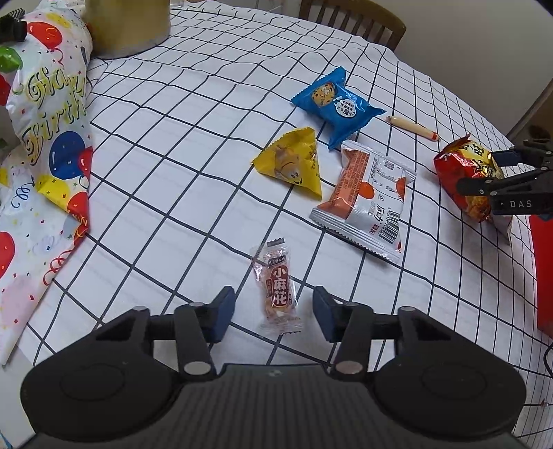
Measured from the camera, pixel 315,146 is 188 mm away.
The estimated distance from pixel 76,239 to pixel 263,66 is 304 mm.
The z-distance from the camera to pixel 472,317 is 193 mm.
Of pixel 76,239 and pixel 174,32, the one sitting further away is pixel 174,32.
Depth comparison of pixel 263,66 and pixel 164,354: the farther is pixel 263,66.
The actual distance between pixel 315,146 and pixel 164,354 is close to 182 mm.
From the look of it, pixel 215,102 is 256 mm from the camera.
